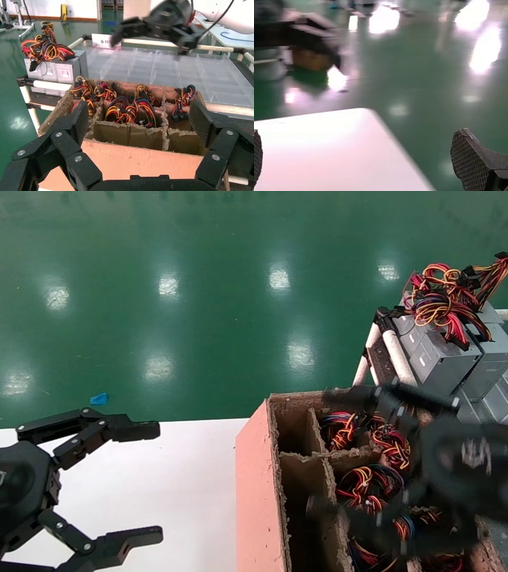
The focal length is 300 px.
Of the two, the surface at (352, 52) and the white table at (318, 174), the farther is the surface at (352, 52).
The surface at (489, 63) has a depth from the camera of 336 centimeters.
From the look of it, the surface at (420, 19) is 487 centimeters from the camera.
The distance between the lens and the surface at (442, 57) is 343 centimeters.
The depth of the surface at (305, 65) is 287 centimeters.
The z-distance from the camera to the surface at (420, 38) is 397 centimeters.
